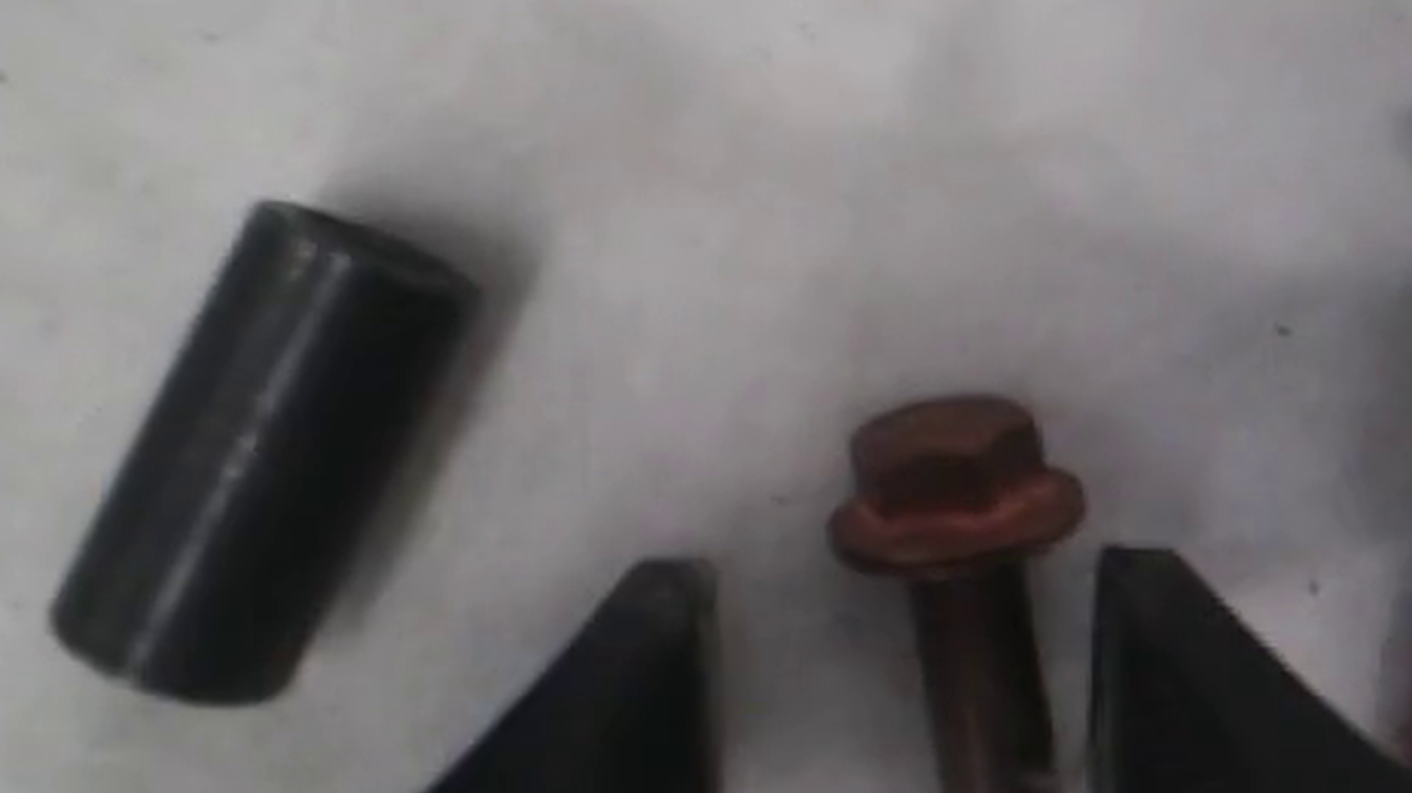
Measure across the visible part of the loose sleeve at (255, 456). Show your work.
Real span ≈ 1.7 cm
Edge pixels: (154, 405), (377, 519)
Span in pixels = √((377 − 154)² + (519 − 405)²) = 250 px
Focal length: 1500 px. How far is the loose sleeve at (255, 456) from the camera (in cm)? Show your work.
Distance from the camera = focal length × real span ÷ span in pixels = 1500 × 1.7 ÷ 250 = 10.2 cm
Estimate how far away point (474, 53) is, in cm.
11.6
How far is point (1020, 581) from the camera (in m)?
0.122
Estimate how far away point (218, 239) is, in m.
0.114
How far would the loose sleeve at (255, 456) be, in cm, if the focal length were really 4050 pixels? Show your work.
Distance from the camera = focal length × real span ÷ span in pixels = 4050 × 1.7 ÷ 250 = 27.5 cm
